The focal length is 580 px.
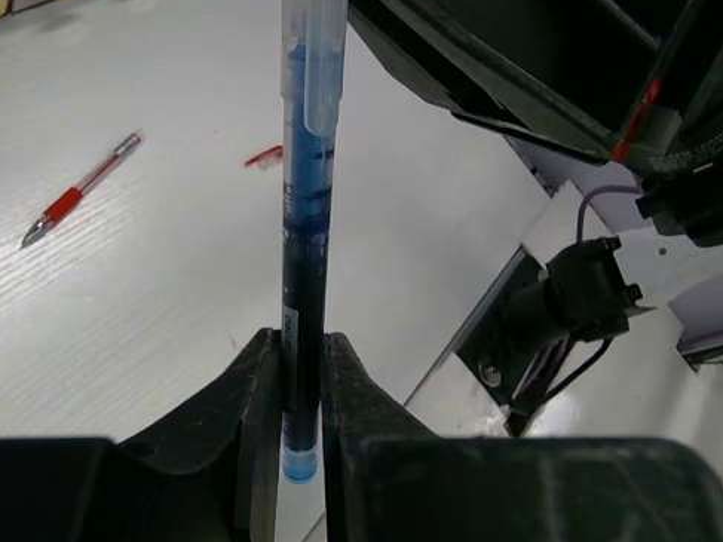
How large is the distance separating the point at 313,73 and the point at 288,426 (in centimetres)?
7.9

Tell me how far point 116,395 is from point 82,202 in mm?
140

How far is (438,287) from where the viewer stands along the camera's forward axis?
0.592m

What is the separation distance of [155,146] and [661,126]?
1.308 feet

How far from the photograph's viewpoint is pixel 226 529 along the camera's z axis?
0.066 metres

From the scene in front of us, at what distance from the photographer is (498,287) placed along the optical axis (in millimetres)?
646

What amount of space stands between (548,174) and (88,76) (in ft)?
2.025

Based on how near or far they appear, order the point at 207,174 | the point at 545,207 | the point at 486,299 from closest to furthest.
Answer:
the point at 207,174
the point at 486,299
the point at 545,207

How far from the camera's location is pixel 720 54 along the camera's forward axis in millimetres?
135

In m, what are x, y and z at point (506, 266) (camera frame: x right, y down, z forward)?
(0.165, -0.005, 0.676)

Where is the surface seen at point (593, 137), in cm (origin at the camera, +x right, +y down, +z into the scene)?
(5.0, -2.9, 13.0)

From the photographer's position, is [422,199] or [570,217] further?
[570,217]

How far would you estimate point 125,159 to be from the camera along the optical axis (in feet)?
1.426

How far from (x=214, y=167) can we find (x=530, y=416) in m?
0.397

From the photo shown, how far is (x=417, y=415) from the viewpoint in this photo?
0.512 meters

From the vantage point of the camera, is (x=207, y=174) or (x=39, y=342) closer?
(x=39, y=342)

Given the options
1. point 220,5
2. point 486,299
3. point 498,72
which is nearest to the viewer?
point 498,72

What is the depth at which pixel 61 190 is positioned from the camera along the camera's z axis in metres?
0.394

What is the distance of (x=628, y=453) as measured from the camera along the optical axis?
1.36 inches

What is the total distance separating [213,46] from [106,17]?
97mm

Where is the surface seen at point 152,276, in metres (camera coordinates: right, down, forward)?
(-0.152, 0.004, 0.412)

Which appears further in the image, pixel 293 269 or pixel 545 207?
pixel 545 207

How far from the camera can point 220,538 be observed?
0.063 m
